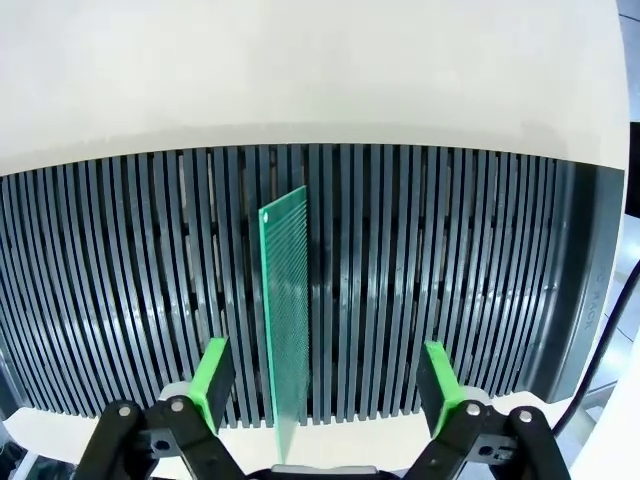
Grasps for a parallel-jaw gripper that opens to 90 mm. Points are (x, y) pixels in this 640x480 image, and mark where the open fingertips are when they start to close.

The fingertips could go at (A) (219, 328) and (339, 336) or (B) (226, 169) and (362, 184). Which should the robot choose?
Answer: A

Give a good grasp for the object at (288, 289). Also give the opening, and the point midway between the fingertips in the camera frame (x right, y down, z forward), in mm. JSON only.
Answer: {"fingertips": [[245, 331], [314, 330]], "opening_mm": 31, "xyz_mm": [-18, 36, 156]}

